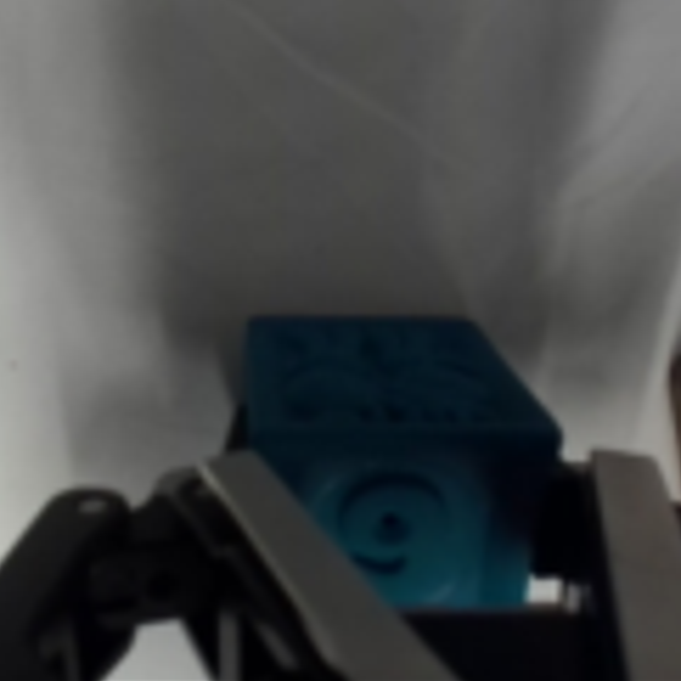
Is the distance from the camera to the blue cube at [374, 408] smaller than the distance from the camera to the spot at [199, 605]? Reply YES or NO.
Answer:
NO.
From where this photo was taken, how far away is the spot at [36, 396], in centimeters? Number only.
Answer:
16.7
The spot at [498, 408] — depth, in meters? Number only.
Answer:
0.129
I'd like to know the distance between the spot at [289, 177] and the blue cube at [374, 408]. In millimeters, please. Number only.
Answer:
59
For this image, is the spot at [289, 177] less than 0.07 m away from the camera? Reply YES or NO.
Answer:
NO.
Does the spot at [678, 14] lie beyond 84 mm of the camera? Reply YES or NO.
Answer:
YES.
